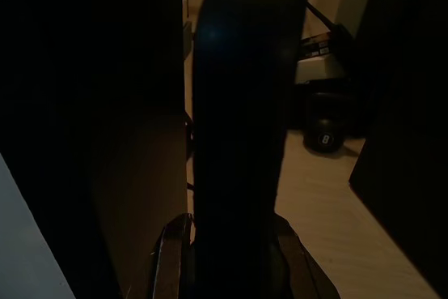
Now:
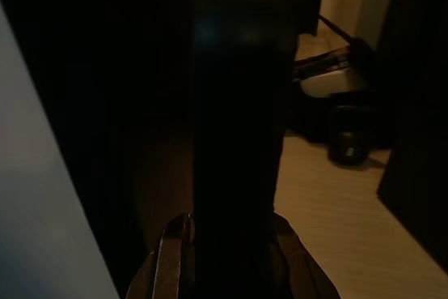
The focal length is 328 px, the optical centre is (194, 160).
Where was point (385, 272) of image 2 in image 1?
[354, 258]
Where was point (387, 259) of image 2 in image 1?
[356, 246]
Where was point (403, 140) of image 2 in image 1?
[378, 130]
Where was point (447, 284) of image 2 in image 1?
[410, 269]
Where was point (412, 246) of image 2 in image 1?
[380, 234]
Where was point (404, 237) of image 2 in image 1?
[373, 225]
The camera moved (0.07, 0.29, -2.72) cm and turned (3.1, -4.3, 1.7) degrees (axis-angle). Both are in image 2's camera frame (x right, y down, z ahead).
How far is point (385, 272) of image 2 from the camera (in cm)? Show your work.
Same point in image 1: (354, 258)
Lens distortion: small
Without the rotation = (354, 258) rotated by (-3.1, 4.3, -1.7) degrees = (392, 277)
Shift in x = 392 − 385 = 7 px, too small to triangulate
Estimated depth ≈ 84.2 cm
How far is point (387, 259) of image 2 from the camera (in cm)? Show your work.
Same point in image 1: (356, 246)
Lens distortion: small
Without the rotation = (356, 246) rotated by (-3.1, 4.3, -1.7) degrees = (394, 264)
Shift in x = 394 − 387 = 7 px, too small to triangulate
Estimated depth ≈ 86.7 cm
